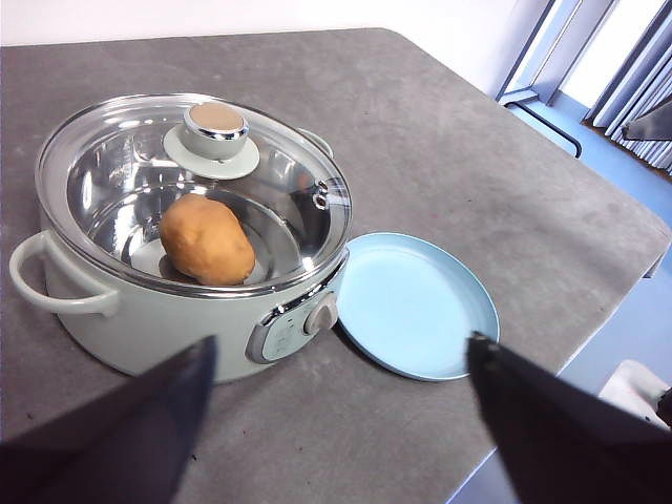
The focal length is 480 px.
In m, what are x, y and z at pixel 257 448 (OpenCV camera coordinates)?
(-0.069, 0.158, 0.386)

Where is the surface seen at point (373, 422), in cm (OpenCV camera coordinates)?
(2.7, 15.3, 43.0)

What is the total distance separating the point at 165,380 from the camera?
0.101m

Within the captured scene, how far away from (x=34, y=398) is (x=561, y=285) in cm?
61.0

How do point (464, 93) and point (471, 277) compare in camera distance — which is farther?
point (464, 93)

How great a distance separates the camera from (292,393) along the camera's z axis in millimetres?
427

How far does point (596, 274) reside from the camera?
0.696 meters

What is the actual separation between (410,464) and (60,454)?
38.8 centimetres

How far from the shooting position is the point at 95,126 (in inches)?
15.73

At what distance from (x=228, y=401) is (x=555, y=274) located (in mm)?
482

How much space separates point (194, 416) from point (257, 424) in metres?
0.306

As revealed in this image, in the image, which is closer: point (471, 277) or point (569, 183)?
point (471, 277)

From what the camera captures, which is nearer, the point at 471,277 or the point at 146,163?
the point at 146,163

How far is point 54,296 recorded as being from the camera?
0.371 m

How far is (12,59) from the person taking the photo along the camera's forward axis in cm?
64.1

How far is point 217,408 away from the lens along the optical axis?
1.316 ft

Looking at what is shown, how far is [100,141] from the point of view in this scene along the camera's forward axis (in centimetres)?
40.1

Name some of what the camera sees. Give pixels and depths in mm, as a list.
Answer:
- steamer (159, 295): 309 mm
- lid (211, 138): 338 mm
- orange-brown potato (207, 239): 384 mm
